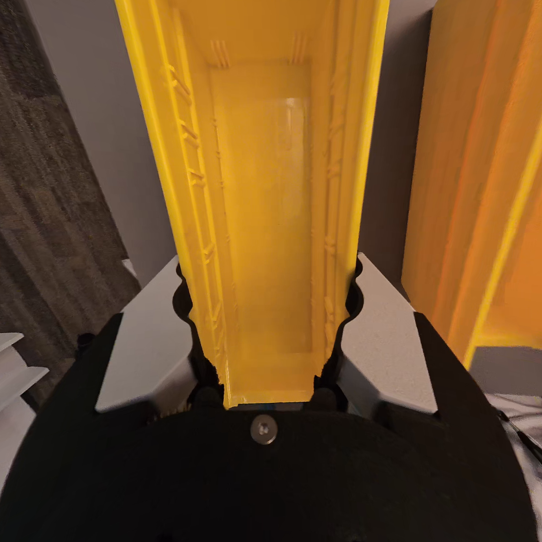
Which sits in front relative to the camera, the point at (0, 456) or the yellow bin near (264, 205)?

The yellow bin near (264, 205) is nearer the lens.

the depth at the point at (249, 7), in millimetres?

Looks like 130 millimetres.

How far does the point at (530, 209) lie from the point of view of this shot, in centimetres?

About 20.5 centimetres.

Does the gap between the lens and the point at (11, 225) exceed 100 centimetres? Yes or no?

yes

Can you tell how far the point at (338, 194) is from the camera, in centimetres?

Approximately 13.3 centimetres.

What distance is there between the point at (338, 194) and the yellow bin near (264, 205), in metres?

approx 0.084 metres

